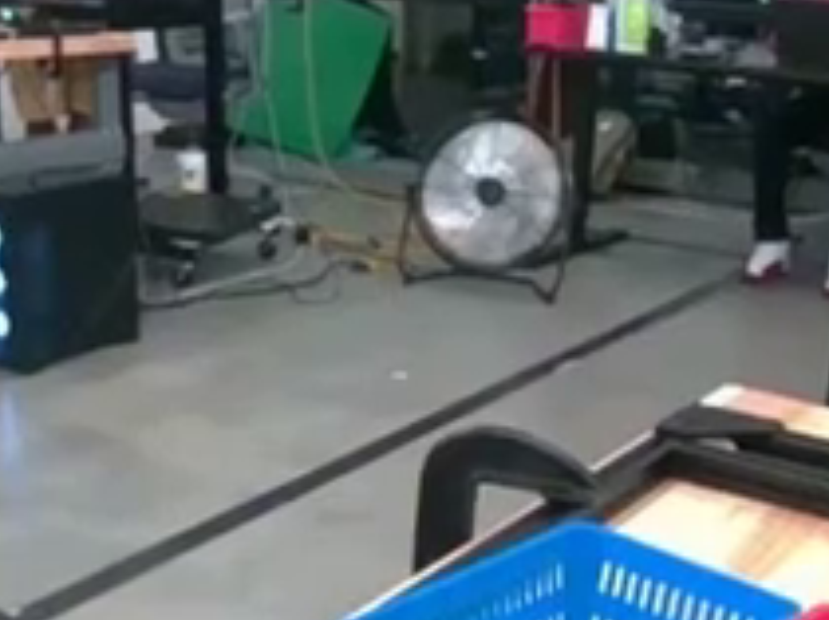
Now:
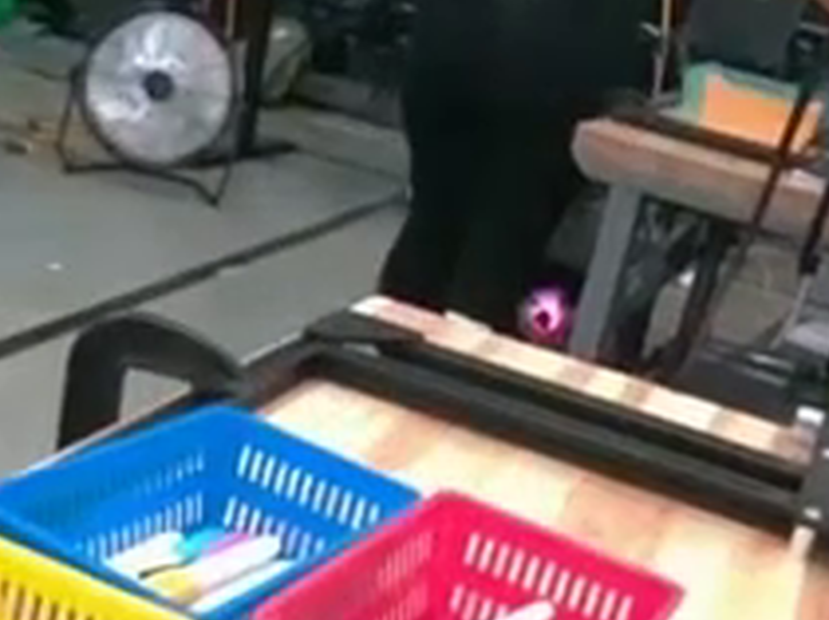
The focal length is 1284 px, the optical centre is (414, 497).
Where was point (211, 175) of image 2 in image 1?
[545, 272]
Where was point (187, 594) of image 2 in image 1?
out of view
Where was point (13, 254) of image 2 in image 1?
[362, 367]
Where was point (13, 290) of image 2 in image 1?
[364, 401]
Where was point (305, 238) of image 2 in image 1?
[644, 325]
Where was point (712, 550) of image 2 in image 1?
out of view
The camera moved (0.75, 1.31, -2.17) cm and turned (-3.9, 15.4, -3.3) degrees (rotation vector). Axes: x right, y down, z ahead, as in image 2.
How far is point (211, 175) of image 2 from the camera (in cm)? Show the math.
In image 1: (545, 272)
Lens distortion: small
Without the rotation = (545, 272) rotated by (3.9, -15.4, 3.3) degrees = (213, 176)
Shift in x = 213 - 211 = 2 px, too small to triangulate
Estimated depth ~ 483.5 cm
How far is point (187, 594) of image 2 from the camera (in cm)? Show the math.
In image 1: out of view, so can't triangulate
Estimated depth ~ 48.9 cm
